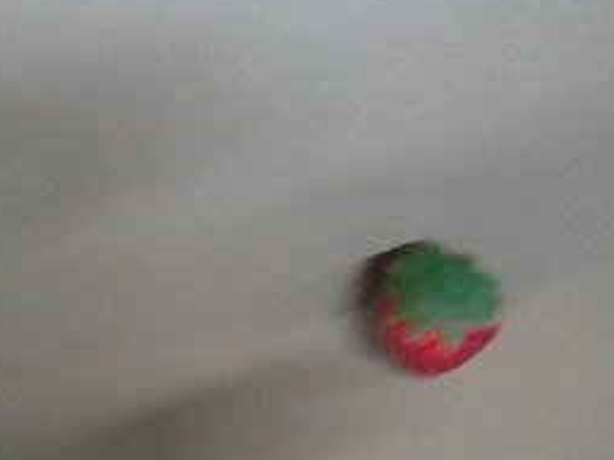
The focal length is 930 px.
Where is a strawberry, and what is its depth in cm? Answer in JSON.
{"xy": [437, 303], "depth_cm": 22.9}
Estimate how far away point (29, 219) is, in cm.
23.0
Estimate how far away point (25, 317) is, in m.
0.234
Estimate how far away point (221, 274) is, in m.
0.241
